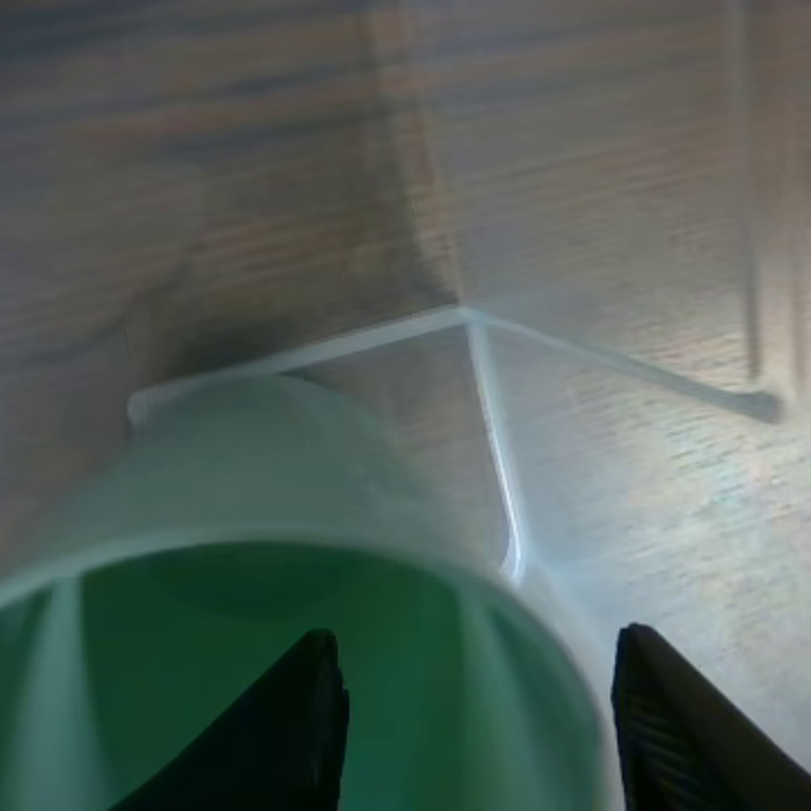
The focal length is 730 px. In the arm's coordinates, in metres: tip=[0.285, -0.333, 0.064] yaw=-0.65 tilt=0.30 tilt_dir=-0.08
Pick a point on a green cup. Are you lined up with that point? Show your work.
Green cup: at (61, 683)
Going straight down, the gripper lands at: (398, 465)
Gap right in the image ≈ -0.065 m
Gap up in the image ≈ -0.024 m
Image right, in the arm's axes = (cos(yaw), sin(yaw)) = (cos(-0.65), sin(-0.65)) = (0.796, -0.605)
Image up, in the arm's axes = (-sin(yaw), cos(yaw)) = (0.605, 0.796)
Move = gap right × image right + gap up × image up = -0.065 × (0.796, -0.605) + (-0.024) × (0.605, 0.796) = (-0.066, 0.020) m
Target = tip + move = (0.285, -0.333) + (-0.066, 0.020) = (0.219, -0.313) m
Distance to move = √((-0.066)² + 0.020²) = 0.069 m
Lined up (within 0.02 m)? 0.069 ≥ 0.02, so no
